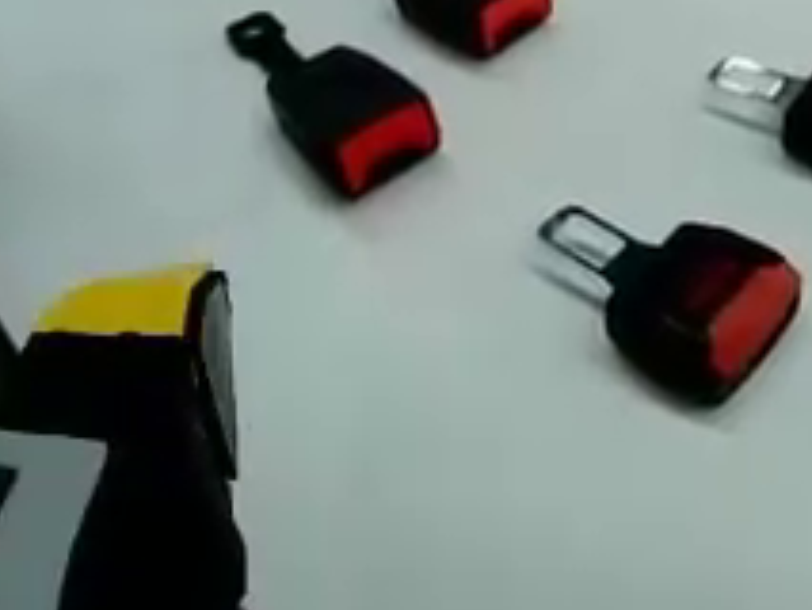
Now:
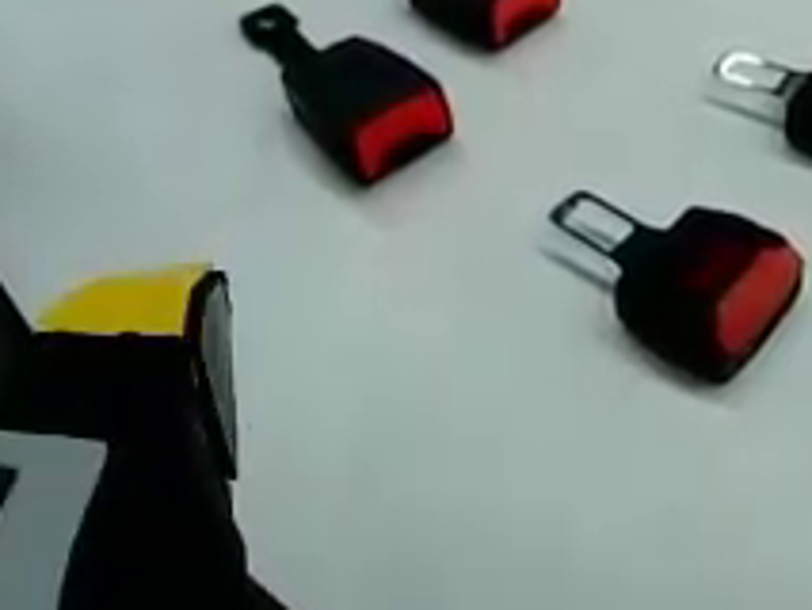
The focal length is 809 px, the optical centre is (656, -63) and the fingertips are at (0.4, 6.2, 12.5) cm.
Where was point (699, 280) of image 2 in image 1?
[692, 299]
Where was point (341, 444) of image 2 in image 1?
[335, 453]
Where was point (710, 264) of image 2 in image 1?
[704, 283]
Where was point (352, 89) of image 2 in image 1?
[338, 100]
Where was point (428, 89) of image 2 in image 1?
[415, 100]
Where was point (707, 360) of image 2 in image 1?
[700, 383]
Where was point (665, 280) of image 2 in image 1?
[657, 299]
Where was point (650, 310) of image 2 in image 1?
[641, 331]
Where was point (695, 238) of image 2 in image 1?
[688, 255]
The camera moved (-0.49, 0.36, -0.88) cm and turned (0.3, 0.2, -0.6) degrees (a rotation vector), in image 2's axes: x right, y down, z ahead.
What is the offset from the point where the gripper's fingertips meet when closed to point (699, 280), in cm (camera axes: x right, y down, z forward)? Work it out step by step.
Same point in image 1: (692, 299)
Lens distortion: too large to triangulate
Depth by eye ≈ 24.5 cm
Right of the camera ≈ 1.4 cm
Down from the camera ≈ 11.1 cm
Offset = (right, down, depth) - fingertips = (1.4, 11.1, 24.5) - (0.4, 6.2, 12.5) = (1.0, 4.9, 12.0) cm
Between the fingers? no
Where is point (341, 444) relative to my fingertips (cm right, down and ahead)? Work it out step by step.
Same point in image 1: (335, 453)
Lens distortion: too large to triangulate
Depth by eye ≈ 20.7 cm
Right of the camera ≈ -10.1 cm
Down from the camera ≈ 16.2 cm
Offset = (right, down, depth) - fingertips = (-10.1, 16.2, 20.7) - (0.4, 6.2, 12.5) = (-10.5, 10.0, 8.2) cm
Between the fingers? no
